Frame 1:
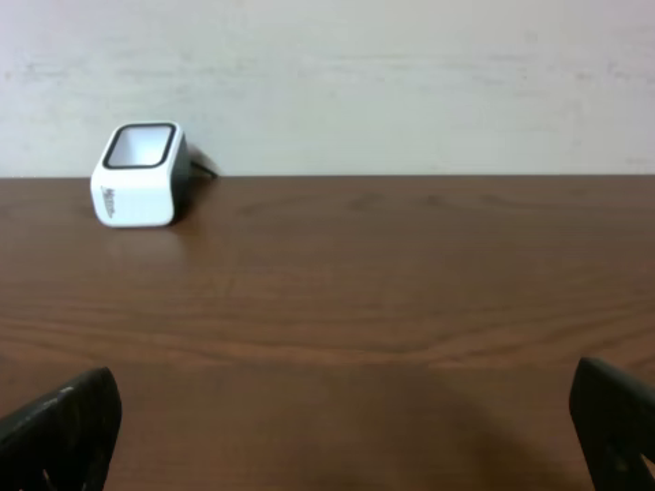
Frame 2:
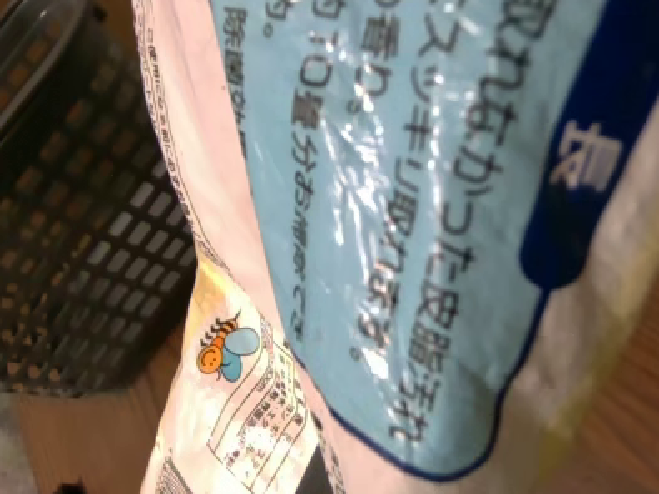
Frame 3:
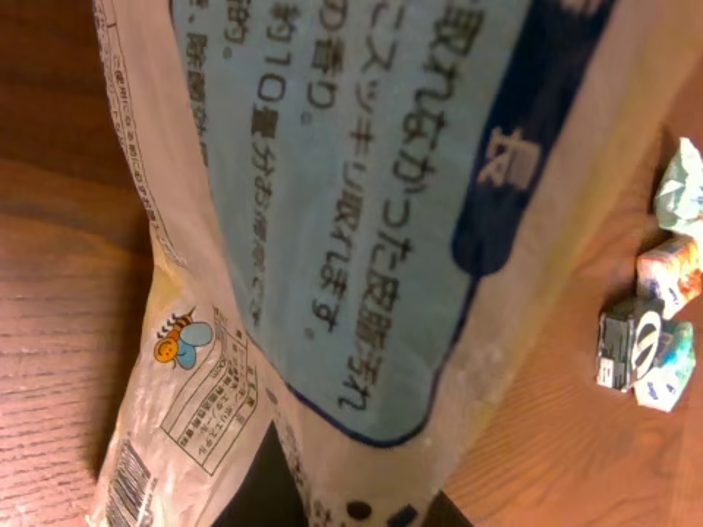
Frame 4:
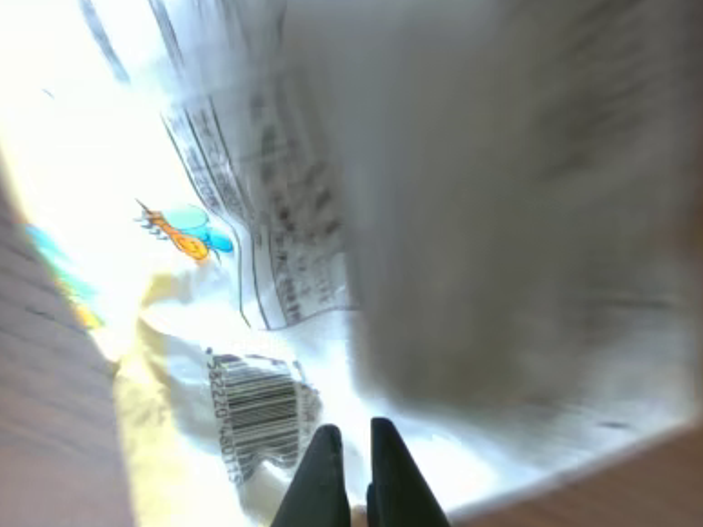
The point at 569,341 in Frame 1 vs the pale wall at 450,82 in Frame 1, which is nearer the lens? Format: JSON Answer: {"estimate": "point at 569,341 in Frame 1"}
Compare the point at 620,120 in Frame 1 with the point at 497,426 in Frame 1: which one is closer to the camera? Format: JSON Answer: {"estimate": "point at 497,426 in Frame 1"}
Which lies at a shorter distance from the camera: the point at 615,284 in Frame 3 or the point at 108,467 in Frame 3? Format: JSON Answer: {"estimate": "point at 108,467 in Frame 3"}
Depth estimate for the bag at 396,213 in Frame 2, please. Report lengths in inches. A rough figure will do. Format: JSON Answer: {"estimate_in": 2}
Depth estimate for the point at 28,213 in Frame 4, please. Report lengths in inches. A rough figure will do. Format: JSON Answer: {"estimate_in": 5}
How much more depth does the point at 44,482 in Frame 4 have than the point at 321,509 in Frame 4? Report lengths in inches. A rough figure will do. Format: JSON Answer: {"estimate_in": 4}
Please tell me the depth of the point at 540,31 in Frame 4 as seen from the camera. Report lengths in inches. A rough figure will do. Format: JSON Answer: {"estimate_in": 4}
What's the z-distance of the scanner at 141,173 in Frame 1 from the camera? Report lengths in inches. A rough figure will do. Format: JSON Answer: {"estimate_in": 19}
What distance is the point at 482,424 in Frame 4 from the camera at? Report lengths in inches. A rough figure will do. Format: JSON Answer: {"estimate_in": 6}
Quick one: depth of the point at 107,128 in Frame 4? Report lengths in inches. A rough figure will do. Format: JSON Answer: {"estimate_in": 5}
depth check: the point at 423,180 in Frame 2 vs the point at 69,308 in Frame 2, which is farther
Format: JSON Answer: {"estimate": "point at 69,308 in Frame 2"}
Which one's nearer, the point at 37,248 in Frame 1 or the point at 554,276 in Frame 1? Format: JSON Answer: {"estimate": "point at 554,276 in Frame 1"}
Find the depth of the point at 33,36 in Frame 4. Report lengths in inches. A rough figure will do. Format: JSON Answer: {"estimate_in": 4}
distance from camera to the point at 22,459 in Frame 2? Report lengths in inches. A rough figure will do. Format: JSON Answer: {"estimate_in": 40}
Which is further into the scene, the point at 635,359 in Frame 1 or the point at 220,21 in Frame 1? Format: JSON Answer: {"estimate": "point at 220,21 in Frame 1"}
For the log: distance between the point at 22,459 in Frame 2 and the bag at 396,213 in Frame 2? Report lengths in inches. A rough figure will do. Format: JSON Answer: {"estimate_in": 46}
